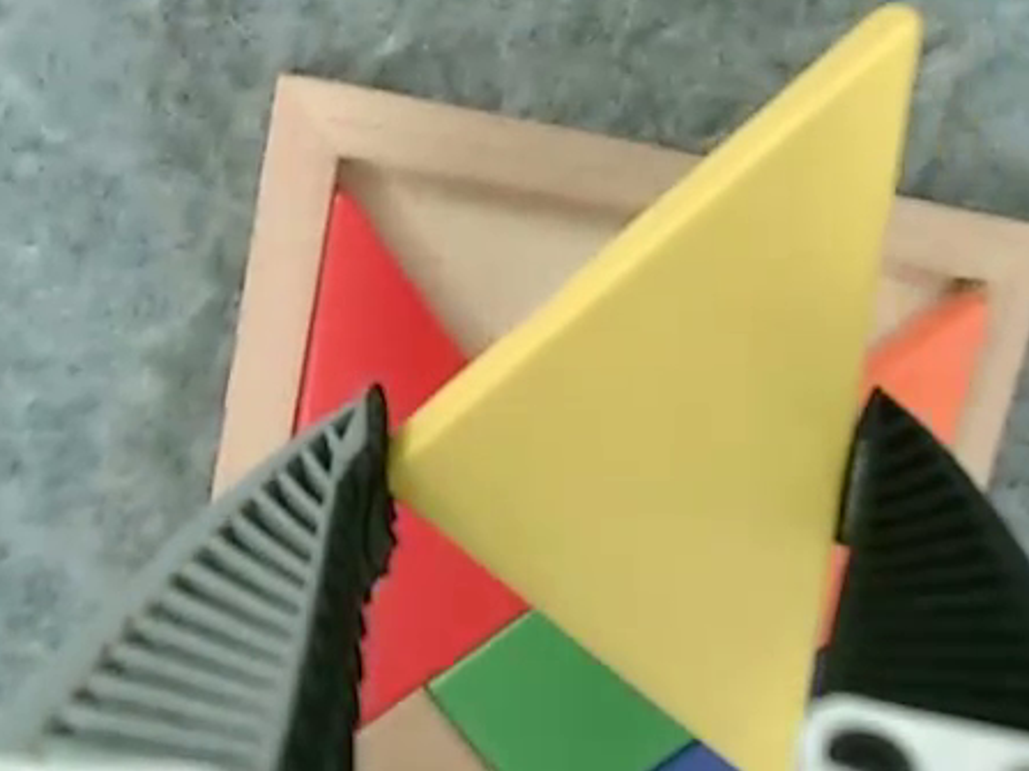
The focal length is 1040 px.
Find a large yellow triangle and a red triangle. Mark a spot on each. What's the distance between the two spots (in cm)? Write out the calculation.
Large yellow triangle: pixel (631, 459), depth ≈ 10.8 cm
Red triangle: pixel (438, 606), depth ≈ 15.8 cm
Offset in the image plane ≈ 3.8 cm
Depth offset = 15.8 − 10.8 = 5.0 cm
Distance = √(offset in the image plane² + depth offset²) = √(3.8² + 5.0²) = 6.3 cm
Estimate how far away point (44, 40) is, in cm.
14.3
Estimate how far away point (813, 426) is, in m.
0.106
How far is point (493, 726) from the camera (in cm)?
16.3
